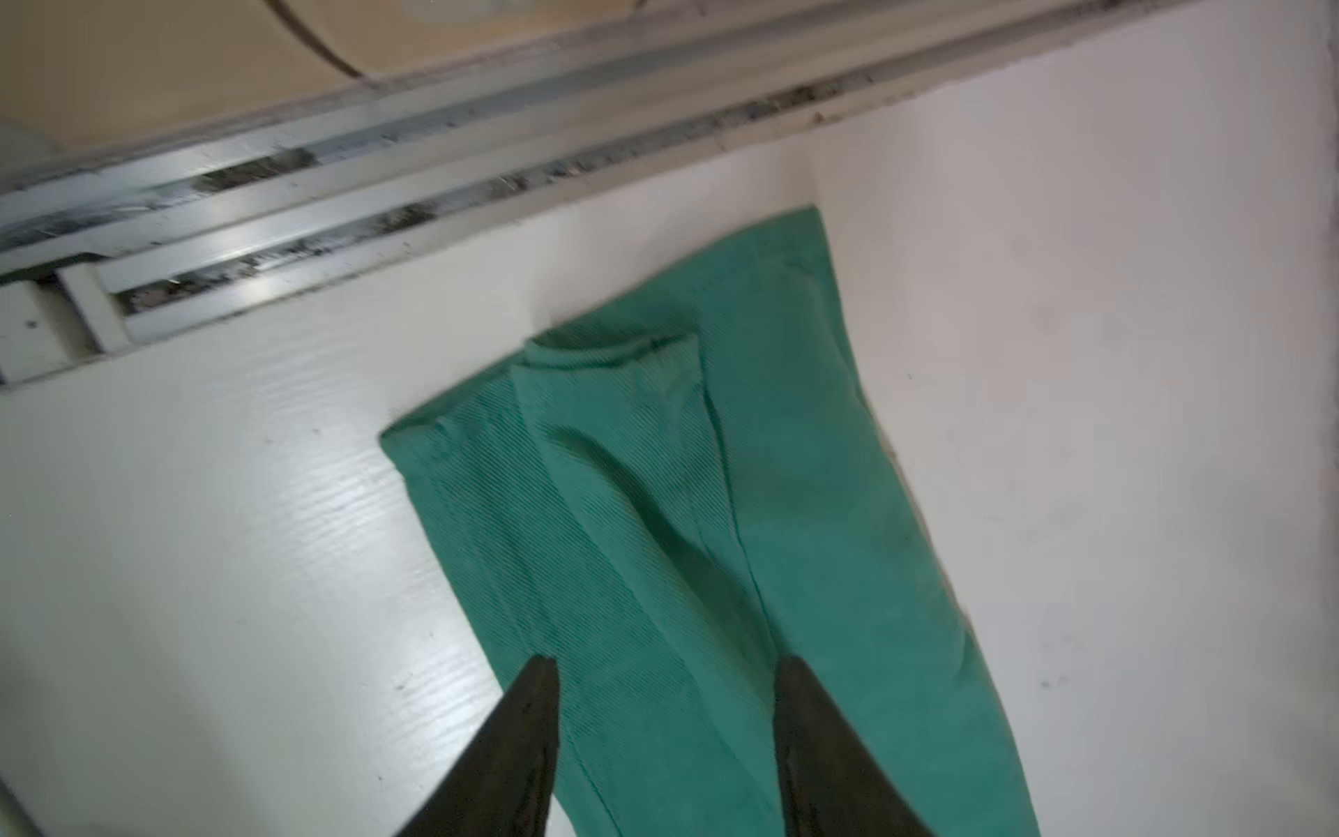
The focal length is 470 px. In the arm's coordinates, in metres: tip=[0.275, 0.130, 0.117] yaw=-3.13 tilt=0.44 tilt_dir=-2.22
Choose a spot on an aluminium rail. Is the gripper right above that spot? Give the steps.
Aluminium rail: pixel (434, 182)
Going straight down, the gripper lands at: (599, 533)
Gap right in the image ≈ -0.058 m
Gap up in the image ≈ 0.127 m
Image right, in the arm's axes = (cos(yaw), sin(yaw)) = (cos(-3.13), sin(-3.13)) = (-1.000, -0.012)
Image up, in the arm's axes = (-sin(yaw), cos(yaw)) = (0.012, -1.000)
Move = gap right · image right + gap up · image up = -0.058 · (-1.000, -0.012) + 0.127 · (0.012, -1.000) = (0.060, -0.126) m
Goal = tip + move = (0.275, 0.130) + (0.060, -0.126) = (0.335, 0.004) m
Distance to move = √(0.060² + (-0.126)²) = 0.140 m
Lined up (within 0.02 m)? 0.140 ≥ 0.02, so no
